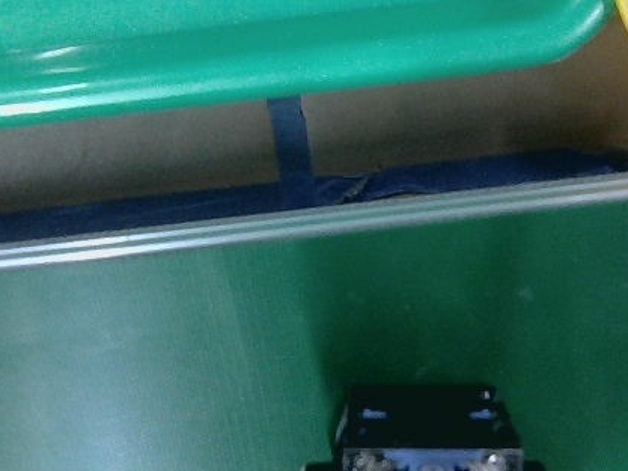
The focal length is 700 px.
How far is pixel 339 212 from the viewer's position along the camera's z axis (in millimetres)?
151

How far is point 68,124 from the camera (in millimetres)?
216

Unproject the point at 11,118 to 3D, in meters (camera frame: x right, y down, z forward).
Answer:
(-0.079, -0.031, 0.192)

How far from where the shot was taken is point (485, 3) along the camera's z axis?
0.192m

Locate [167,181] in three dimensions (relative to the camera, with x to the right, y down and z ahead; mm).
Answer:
(-44, -16, 217)

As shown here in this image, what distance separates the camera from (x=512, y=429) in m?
0.131

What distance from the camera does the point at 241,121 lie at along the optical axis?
0.693ft

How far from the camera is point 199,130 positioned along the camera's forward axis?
0.213 metres

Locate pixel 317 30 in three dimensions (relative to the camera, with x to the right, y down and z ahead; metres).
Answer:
(0.001, -0.056, 0.193)

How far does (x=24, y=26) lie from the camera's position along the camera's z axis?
209mm

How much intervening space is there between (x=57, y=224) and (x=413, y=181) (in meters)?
0.106

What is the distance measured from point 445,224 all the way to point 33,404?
99 millimetres

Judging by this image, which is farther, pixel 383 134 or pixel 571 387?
pixel 383 134

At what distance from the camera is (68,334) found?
15.6 centimetres

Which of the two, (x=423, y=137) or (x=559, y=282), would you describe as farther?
(x=423, y=137)

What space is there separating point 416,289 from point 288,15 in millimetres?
98

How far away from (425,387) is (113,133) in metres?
0.124

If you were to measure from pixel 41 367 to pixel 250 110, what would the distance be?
94 millimetres

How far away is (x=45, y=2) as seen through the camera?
20.7 cm

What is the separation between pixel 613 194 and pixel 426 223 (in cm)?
3.9

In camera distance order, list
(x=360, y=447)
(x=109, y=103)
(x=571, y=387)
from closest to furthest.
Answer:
(x=360, y=447), (x=571, y=387), (x=109, y=103)

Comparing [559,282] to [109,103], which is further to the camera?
[109,103]

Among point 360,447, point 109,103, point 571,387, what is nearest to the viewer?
point 360,447
